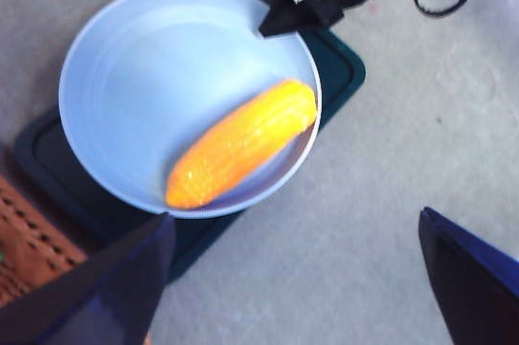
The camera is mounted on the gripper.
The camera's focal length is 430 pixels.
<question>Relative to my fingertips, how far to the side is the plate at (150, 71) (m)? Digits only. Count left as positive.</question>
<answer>+0.128</answer>
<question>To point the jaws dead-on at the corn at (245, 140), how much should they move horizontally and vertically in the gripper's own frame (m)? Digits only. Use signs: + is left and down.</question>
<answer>(+0.041, +0.057)</answer>
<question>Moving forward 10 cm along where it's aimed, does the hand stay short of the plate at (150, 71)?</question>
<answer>Yes.</answer>
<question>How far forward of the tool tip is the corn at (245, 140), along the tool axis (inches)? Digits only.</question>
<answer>7.4</answer>
